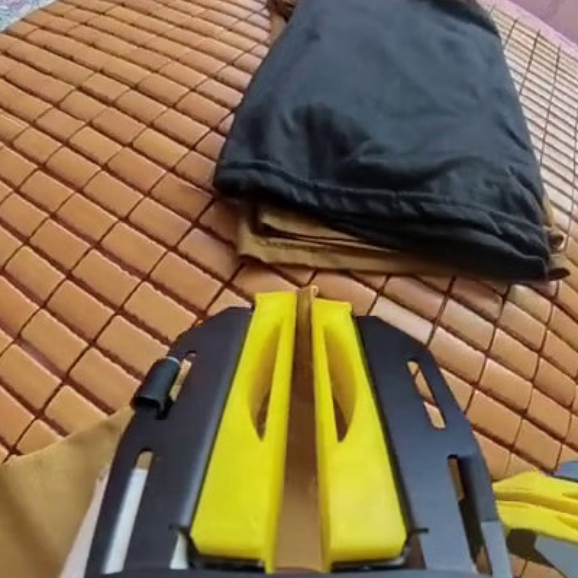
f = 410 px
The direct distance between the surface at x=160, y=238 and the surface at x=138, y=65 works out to 159 mm.
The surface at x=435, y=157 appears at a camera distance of 236 mm.
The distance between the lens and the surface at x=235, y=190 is 216 mm.
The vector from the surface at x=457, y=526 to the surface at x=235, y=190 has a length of 191 mm.
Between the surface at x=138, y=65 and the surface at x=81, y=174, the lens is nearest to the surface at x=81, y=174.
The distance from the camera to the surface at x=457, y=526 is 59 mm.
